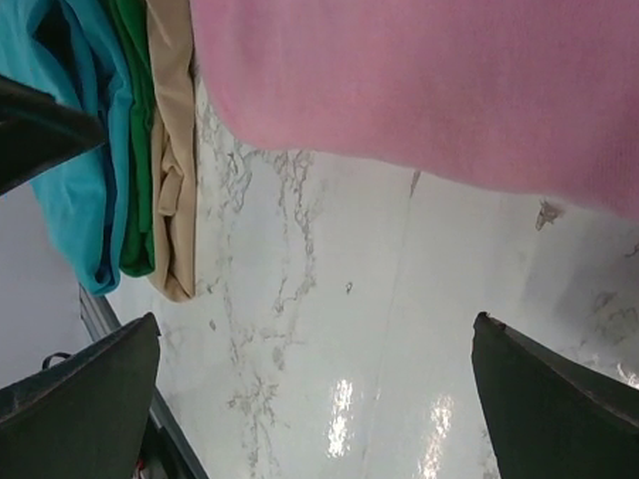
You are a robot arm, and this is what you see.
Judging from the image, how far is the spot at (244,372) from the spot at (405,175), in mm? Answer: About 195 mm apart.
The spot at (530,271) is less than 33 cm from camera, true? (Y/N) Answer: Y
